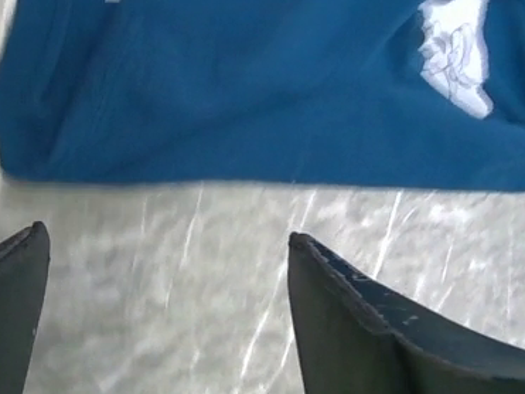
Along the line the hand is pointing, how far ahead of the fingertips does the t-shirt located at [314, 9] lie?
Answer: Close to 19.0 cm.
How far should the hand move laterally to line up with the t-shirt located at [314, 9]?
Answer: Approximately 7.4 cm to the right.
